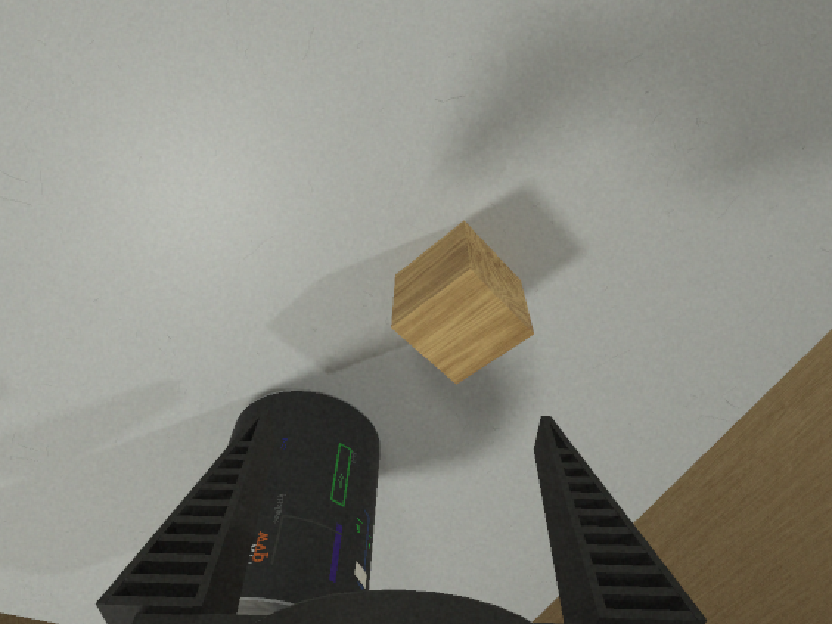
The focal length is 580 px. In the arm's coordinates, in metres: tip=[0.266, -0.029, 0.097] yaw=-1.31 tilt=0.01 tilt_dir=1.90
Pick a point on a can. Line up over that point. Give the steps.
Can: at (312, 502)
Spot straight below the gripper: (410, 261)
Gap right in the picture ~ -0.035 m
Gap up in the picture ~ -0.070 m
Picture right, in the arm's axes = (cos(yaw), sin(yaw)) = (cos(-1.31), sin(-1.31)) = (0.258, -0.966)
Picture up, in the arm's axes = (-sin(yaw), cos(yaw)) = (0.966, 0.258)
Move = gap right * picture right + gap up * picture up = -0.035 * (0.258, -0.966) + (-0.070) * (0.966, 0.258) = (-0.077, 0.016) m
New position = tip + move = (0.266, -0.029) + (-0.077, 0.016) = (0.189, -0.013) m
Distance to move = sqrt((-0.077)**2 + 0.016**2) = 0.079 m
Lined up already (within 0.02 m)? 0.079 >= 0.02, so no
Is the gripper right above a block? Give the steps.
Block: at (460, 304)
Spot straight below the gripper: (410, 261)
Gap right in the picture ~ 0.019 m
Gap up in the picture ~ 0.004 m
Picture right, in the arm's axes = (cos(yaw), sin(yaw)) = (cos(-1.31), sin(-1.31)) = (0.258, -0.966)
Picture up, in the arm's axes = (-sin(yaw), cos(yaw)) = (0.966, 0.258)
Move = gap right * picture right + gap up * picture up = 0.019 * (0.258, -0.966) + 0.004 * (0.966, 0.258) = (0.009, -0.017) m
New position = tip + move = (0.266, -0.029) + (0.009, -0.017) = (0.275, -0.046) m
Distance to move = sqrt(0.009**2 + (-0.017)**2) = 0.019 m
Lined up (within 0.02 m)? 0.019 < 0.02, so yes
